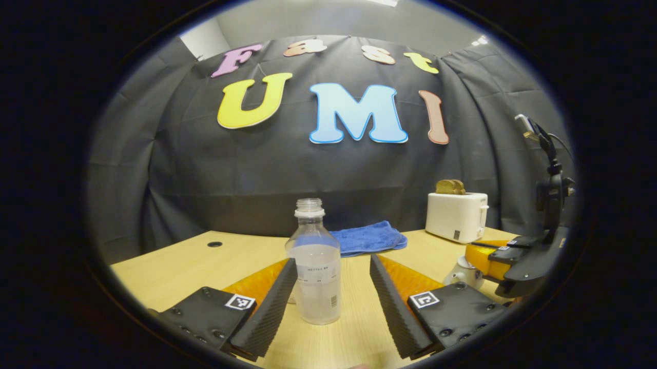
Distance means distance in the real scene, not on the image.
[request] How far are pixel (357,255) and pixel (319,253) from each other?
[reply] 323 mm
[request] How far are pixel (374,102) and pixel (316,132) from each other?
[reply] 312 mm
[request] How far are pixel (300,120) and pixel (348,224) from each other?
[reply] 504 mm
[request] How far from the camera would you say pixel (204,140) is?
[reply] 576 mm
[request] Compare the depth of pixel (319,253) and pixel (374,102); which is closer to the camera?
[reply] pixel (319,253)
